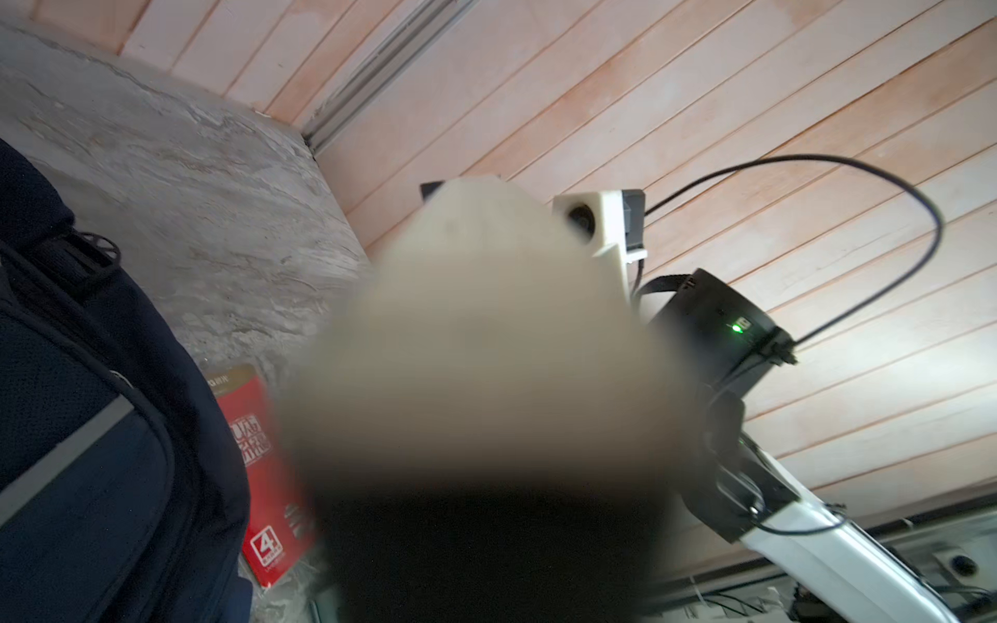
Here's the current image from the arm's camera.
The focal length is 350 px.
### Would the test x < width / 2 evaluate to true for the red packet at x=278, y=539?
yes

### If this photo were flipped vertically, which side would the bag at x=126, y=489 be on, right or left?
left

### Which direction, right or left, do you sweep the red packet at x=278, y=539 to get it farther from the gripper, as the camera sees it?
left

